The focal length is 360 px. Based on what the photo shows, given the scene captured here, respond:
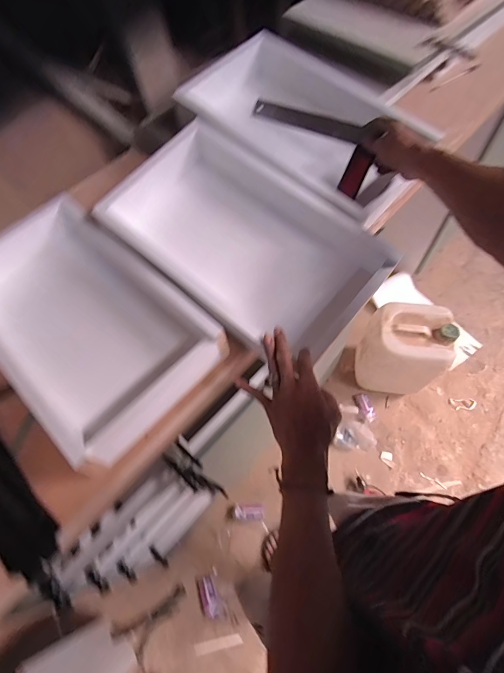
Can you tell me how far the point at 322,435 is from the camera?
1.447 ft

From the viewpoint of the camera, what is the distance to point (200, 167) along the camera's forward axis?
71.3 centimetres

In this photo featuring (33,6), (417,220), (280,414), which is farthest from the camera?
(417,220)

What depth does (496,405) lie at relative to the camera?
150.3 centimetres

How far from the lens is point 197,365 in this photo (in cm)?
59.5

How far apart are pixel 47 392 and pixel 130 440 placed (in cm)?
15.1

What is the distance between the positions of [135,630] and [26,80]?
1858 mm

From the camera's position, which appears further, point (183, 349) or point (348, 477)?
point (348, 477)

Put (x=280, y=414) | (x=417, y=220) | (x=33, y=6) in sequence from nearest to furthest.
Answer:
(x=280, y=414) < (x=33, y=6) < (x=417, y=220)

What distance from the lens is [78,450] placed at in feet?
1.56

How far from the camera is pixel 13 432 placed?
0.57m

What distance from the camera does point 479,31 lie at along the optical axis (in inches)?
46.31

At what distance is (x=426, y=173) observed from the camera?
0.54m

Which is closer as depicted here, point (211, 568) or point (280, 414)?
point (280, 414)

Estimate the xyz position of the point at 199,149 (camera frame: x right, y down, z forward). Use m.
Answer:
(-0.102, -0.361, 0.695)

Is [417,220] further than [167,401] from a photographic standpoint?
Yes

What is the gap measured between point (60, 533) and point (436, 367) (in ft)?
3.83

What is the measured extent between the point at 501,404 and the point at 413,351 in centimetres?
63.7

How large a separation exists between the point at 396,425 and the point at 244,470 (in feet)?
2.12

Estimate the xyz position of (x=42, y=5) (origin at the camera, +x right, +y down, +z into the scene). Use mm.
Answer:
(-662, -1048, 1138)

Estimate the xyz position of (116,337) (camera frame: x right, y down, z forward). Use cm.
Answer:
(-23.2, 0.2, 61.3)

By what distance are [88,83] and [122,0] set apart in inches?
11.83

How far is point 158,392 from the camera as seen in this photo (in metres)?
0.58
